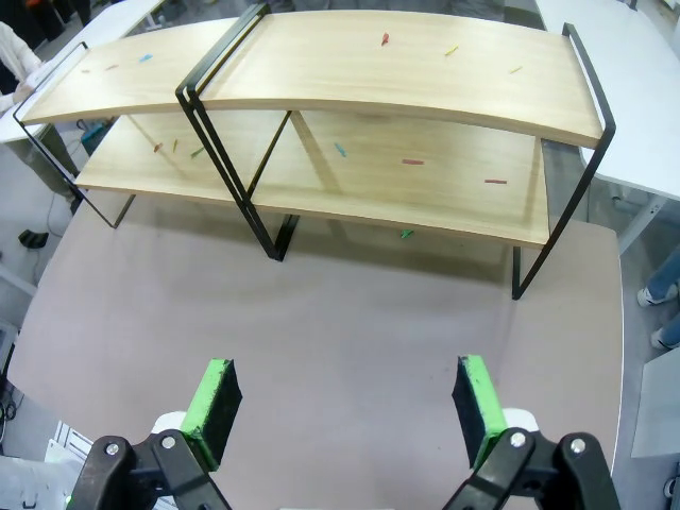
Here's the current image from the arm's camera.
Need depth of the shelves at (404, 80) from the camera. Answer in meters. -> around 0.320m
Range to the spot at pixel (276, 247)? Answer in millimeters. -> around 634mm
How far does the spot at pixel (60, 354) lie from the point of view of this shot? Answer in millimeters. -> around 599mm
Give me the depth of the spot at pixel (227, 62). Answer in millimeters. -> around 368mm
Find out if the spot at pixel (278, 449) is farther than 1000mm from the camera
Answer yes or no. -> no
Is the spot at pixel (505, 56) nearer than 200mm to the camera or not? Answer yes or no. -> no
